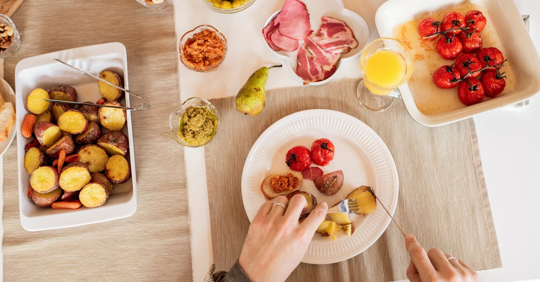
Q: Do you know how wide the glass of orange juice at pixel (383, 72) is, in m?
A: roughly 0.082 m
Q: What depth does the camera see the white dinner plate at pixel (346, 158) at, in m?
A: Somewhere near 0.718 m.
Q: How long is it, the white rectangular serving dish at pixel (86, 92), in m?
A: Approximately 0.298 m.
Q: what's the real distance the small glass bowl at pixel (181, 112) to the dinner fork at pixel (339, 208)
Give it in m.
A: About 0.313 m apart.
